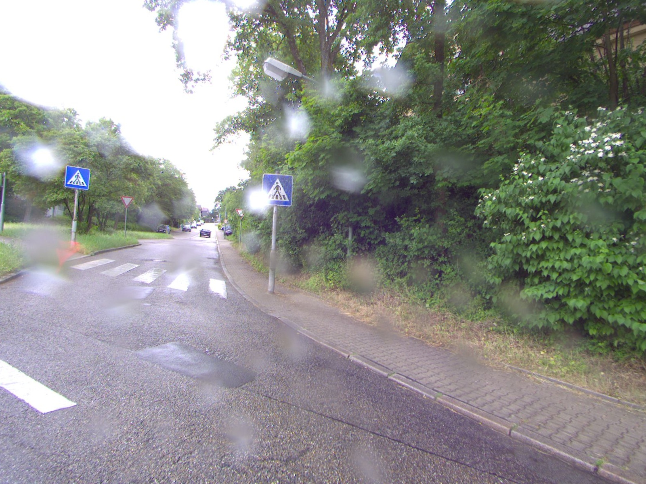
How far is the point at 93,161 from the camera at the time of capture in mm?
17955

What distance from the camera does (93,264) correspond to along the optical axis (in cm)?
1303

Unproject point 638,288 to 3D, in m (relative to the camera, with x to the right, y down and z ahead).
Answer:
(4.00, 0.58, 5.09)

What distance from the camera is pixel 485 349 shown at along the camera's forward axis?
6.41m

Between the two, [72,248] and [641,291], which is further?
[72,248]

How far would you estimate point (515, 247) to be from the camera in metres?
6.36

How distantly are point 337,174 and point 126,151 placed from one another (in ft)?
48.2

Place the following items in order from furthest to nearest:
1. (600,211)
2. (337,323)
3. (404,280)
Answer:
(404,280) → (337,323) → (600,211)

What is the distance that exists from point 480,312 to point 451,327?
71 centimetres

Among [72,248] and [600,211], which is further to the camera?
[72,248]

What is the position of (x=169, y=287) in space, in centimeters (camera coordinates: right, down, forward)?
(-399, 115, 1032)

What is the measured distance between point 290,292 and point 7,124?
38.8 m

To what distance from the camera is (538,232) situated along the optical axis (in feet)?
19.4

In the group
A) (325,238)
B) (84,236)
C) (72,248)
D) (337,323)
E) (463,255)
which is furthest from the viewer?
(84,236)

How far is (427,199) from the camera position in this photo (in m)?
10.8

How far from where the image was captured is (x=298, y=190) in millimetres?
11749

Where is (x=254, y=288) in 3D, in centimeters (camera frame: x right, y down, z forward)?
(-203, 132, 1167)

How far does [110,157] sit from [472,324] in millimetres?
20136

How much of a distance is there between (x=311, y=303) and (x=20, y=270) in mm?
6827

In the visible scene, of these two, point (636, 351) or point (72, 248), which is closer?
point (636, 351)

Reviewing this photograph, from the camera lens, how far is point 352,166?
944 centimetres

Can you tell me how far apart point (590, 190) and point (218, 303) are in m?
7.27

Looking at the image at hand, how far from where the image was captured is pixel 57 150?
17418 millimetres
